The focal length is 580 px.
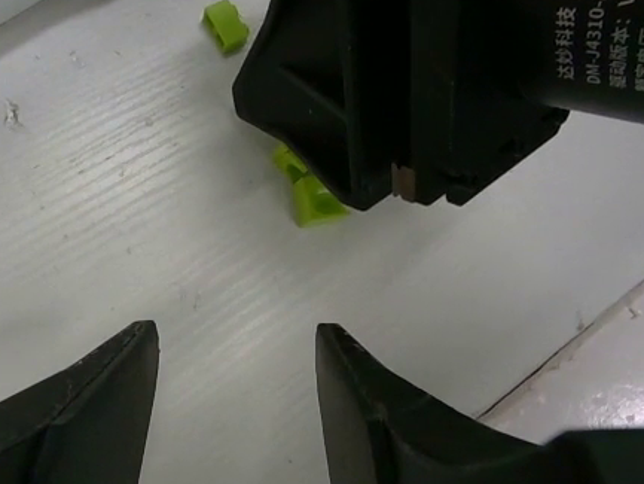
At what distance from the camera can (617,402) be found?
0.784ft

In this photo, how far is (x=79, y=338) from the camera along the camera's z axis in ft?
0.606

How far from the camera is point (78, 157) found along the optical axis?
0.194 metres

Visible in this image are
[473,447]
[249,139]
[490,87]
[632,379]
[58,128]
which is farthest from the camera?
[632,379]

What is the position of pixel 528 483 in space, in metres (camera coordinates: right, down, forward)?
(0.015, 0.018, 0.044)

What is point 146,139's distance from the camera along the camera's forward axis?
0.666ft

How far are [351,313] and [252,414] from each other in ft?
0.170

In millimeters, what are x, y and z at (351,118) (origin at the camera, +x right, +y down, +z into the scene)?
(7, -28, 137)

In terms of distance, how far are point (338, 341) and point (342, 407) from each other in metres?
0.018

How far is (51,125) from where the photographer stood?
193 mm

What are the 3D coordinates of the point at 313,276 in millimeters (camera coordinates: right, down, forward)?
(-4, 13, 214)

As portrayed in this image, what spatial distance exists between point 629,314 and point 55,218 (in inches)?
8.99

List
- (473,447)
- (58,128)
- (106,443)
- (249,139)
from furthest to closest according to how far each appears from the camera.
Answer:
(249,139) > (58,128) > (106,443) > (473,447)

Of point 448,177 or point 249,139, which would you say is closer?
point 448,177

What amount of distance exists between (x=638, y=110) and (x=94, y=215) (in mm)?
158

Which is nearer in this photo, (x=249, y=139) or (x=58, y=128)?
(x=58, y=128)

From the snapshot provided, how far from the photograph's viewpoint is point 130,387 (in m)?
0.114

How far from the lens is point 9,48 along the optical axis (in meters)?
0.193

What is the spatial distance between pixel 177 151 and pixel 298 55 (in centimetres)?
6.3

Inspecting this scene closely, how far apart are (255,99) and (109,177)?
0.057 m

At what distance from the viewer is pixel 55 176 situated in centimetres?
19.1

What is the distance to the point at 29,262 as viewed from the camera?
184 millimetres

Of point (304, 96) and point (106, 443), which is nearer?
point (106, 443)
